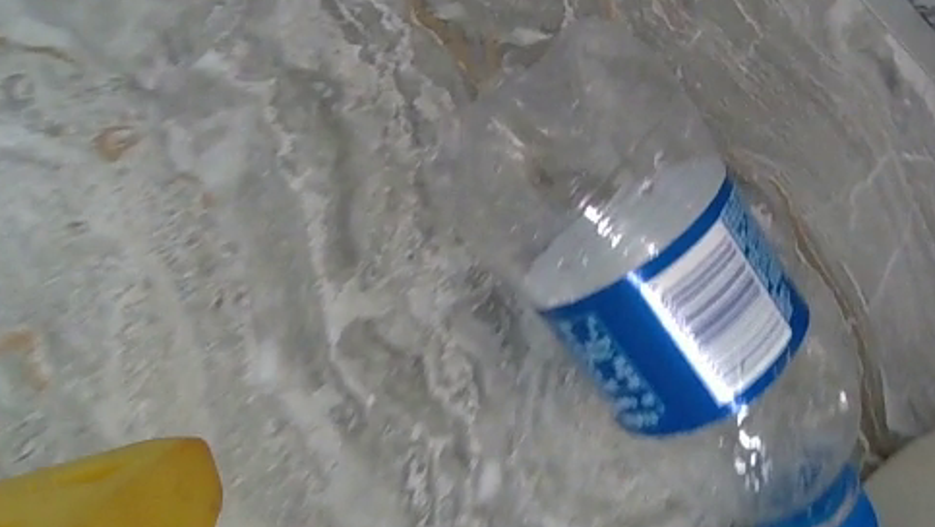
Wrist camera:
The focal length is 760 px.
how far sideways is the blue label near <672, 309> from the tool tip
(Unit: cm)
right 1.9 cm
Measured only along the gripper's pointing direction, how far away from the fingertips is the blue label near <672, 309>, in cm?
6.6 cm
